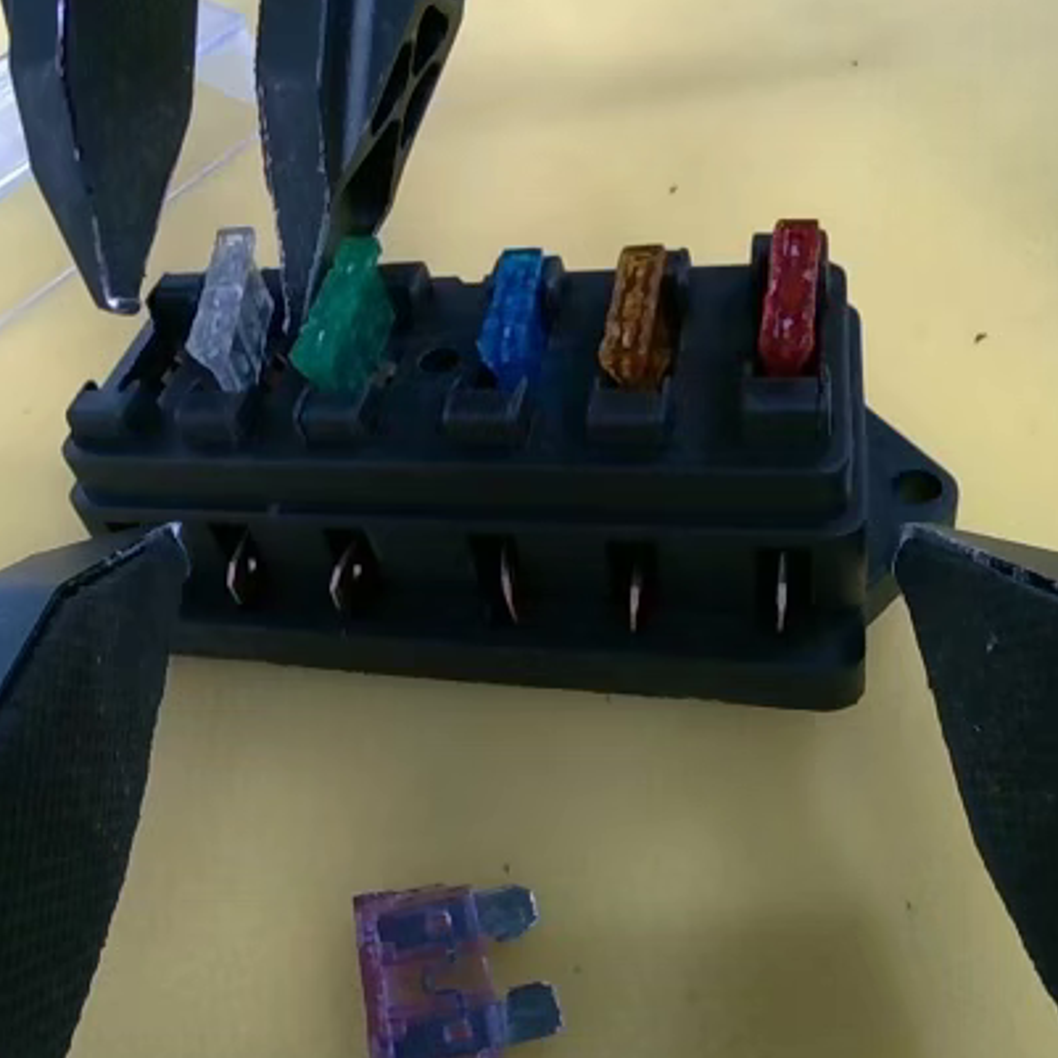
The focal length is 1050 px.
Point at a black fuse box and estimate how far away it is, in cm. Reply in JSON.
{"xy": [573, 531], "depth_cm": 11.1}
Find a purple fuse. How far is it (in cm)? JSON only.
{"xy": [439, 1025], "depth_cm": 9.8}
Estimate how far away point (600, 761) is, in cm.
11.8
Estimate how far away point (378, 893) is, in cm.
11.2
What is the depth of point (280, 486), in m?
0.117
